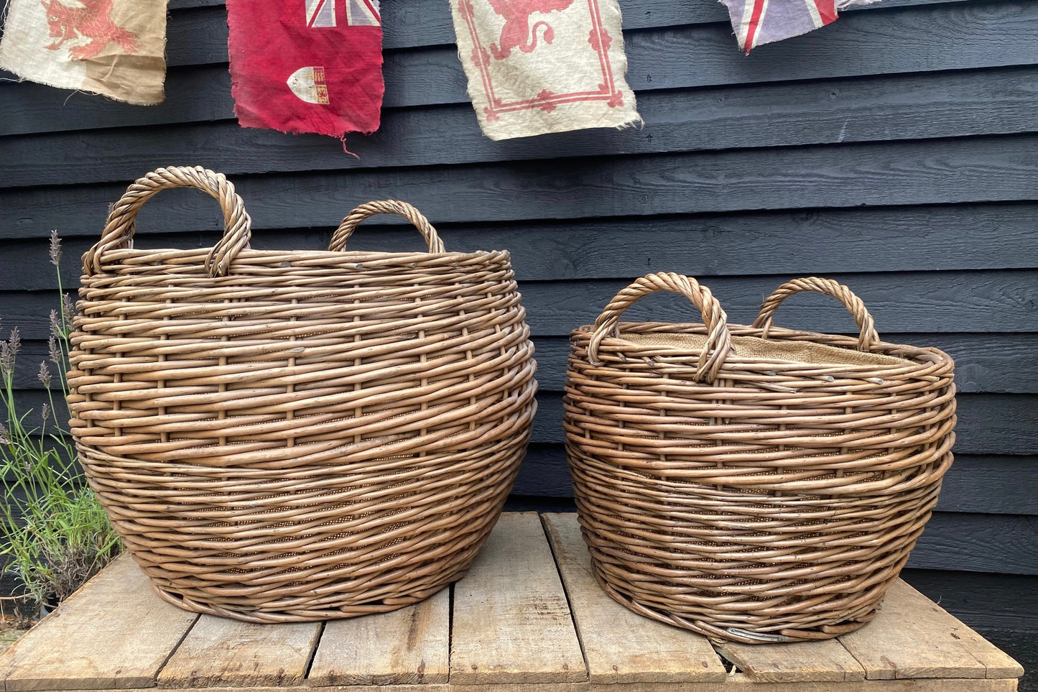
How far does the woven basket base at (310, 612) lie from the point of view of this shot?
Roughly 103.2 cm.
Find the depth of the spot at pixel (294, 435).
Roughly 95.0 cm.
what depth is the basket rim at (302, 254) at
Roughly 97.5 cm.
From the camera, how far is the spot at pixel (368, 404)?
Roughly 97.1 cm.
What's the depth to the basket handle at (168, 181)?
Roughly 100.1 cm.
